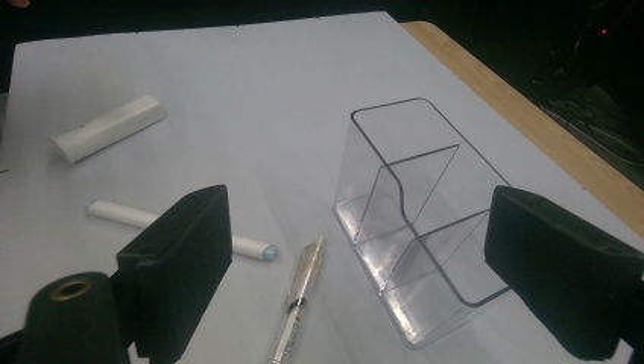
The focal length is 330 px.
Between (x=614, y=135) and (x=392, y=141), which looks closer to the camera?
(x=392, y=141)

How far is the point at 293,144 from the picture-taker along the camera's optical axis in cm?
32.6

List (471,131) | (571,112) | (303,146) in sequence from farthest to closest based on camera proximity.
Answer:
(571,112) → (471,131) → (303,146)

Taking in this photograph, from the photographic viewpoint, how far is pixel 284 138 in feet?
1.08

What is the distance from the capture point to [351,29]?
0.50 metres

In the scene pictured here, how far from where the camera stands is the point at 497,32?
1493 millimetres

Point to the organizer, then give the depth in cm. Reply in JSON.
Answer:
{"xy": [416, 211], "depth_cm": 26.7}

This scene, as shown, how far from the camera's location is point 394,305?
0.22 metres

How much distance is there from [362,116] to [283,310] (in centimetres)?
14.0

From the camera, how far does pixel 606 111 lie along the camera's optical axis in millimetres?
1721

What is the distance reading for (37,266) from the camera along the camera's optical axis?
0.22 meters

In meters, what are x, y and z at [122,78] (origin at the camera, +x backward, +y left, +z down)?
(-0.357, 0.217, -0.115)

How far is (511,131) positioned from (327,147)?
0.23m

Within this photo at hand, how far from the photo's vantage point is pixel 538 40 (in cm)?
156.5

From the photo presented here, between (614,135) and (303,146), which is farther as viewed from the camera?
(614,135)

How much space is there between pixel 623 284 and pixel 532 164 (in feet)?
1.12

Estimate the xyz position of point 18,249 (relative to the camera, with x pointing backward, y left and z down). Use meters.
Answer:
(-0.227, 0.210, 0.046)

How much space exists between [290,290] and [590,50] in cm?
213.5
